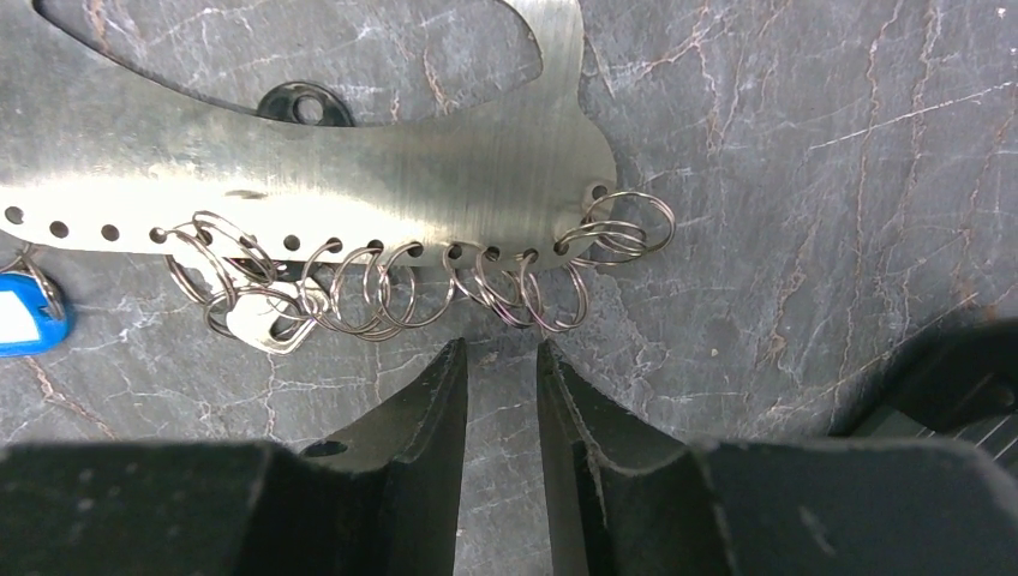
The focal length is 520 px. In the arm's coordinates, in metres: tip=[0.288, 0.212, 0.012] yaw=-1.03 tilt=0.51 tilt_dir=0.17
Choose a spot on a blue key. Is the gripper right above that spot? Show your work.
Blue key: at (33, 330)
Going straight down, the gripper lands at: (497, 339)
Error right in the image ≈ -0.116 m
Error up in the image ≈ 0.016 m
Image right, in the arm's axes = (cos(yaw), sin(yaw)) = (cos(-1.03), sin(-1.03)) = (0.515, -0.857)
Image up, in the arm's axes = (-sin(yaw), cos(yaw)) = (0.857, 0.515)
Move = error right * image right + error up * image up = -0.116 * (0.515, -0.857) + 0.016 * (0.857, 0.515) = (-0.046, 0.108) m
New position = tip + move = (0.288, 0.212) + (-0.046, 0.108) = (0.242, 0.320) m
Distance to move = sqrt((-0.046)^2 + 0.108^2) = 0.117 m
Lined up (within 0.02 m)? 0.117 >= 0.02, so no
